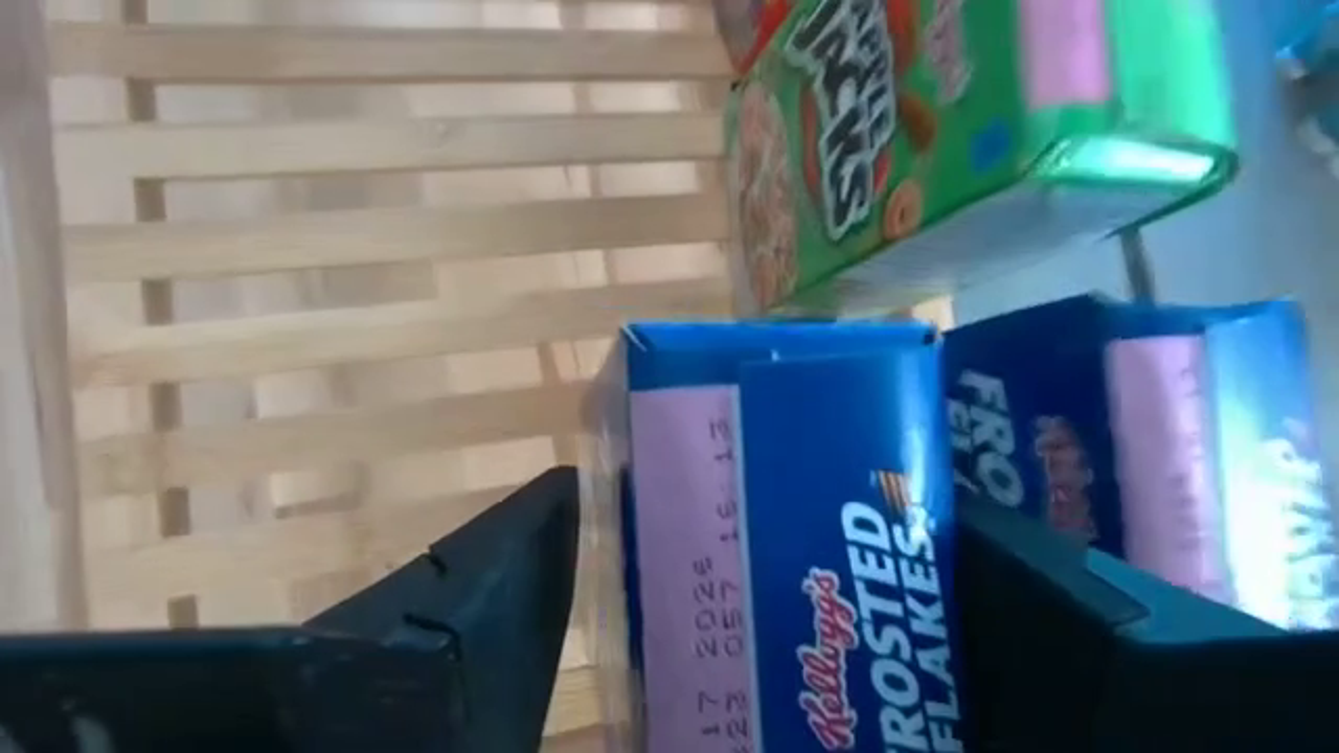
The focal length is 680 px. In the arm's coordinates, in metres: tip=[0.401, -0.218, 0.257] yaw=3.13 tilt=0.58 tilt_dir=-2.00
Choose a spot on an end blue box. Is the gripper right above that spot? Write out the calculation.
End blue box: at (785, 565)
Spot straight below the gripper: (746, 491)
Gap right in the image ≈ -0.006 m (as if seen from straight overhead; perspective puts the point's pixel right of the landing spot)
Gap up in the image ≈ -0.008 m
Image right, in the arm's axes = (cos(yaw), sin(yaw)) = (cos(3.13), sin(3.13)) = (-1.000, 0.012)
Image up, in the arm's axes = (-sin(yaw), cos(yaw)) = (-0.012, -1.000)
Move = gap right * image right + gap up * image up = -0.006 * (-1.000, 0.012) + (-0.008) * (-0.012, -1.000) = (0.006, 0.008) m
Target = tip + move = (0.401, -0.218) + (0.006, 0.008) = (0.407, -0.210) m
Distance to move = sqrt(0.006^2 + 0.008^2) = 0.010 m
Lined up (within 0.02 m)? 0.010 < 0.02, so yes
